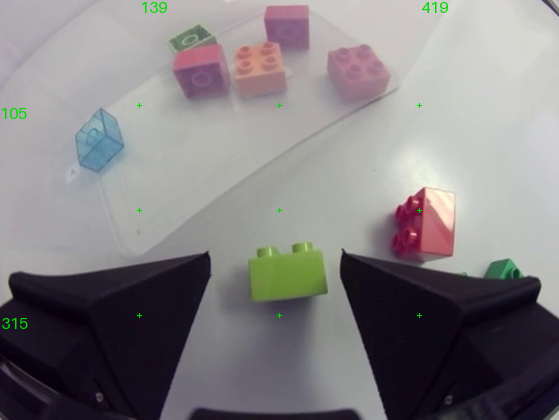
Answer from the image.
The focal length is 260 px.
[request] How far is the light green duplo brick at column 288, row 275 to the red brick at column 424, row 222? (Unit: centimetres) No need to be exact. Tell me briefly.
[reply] Close to 7 centimetres.
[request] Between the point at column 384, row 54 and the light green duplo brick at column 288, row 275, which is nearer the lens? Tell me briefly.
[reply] The light green duplo brick at column 288, row 275 sits closer.
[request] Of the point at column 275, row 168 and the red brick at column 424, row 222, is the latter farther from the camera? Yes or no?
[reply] No.
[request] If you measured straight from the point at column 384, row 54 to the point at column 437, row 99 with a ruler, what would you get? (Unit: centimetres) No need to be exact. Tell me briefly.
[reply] They're about 6 centimetres apart.
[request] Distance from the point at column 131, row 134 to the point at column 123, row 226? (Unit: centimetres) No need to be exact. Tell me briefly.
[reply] Straight line: 7 centimetres.
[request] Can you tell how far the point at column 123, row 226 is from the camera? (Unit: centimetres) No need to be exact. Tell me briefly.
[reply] Depth: 15 centimetres.
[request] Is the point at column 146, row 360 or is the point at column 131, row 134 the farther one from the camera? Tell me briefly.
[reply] The point at column 131, row 134 is further away.
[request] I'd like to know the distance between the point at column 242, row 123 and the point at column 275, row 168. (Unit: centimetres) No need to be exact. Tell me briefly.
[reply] Around 4 centimetres.
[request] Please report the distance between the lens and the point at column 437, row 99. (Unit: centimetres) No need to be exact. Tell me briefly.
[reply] I'd estimate 16 centimetres.
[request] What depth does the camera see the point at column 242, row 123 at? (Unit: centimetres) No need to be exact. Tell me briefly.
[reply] I'd say 16 centimetres.
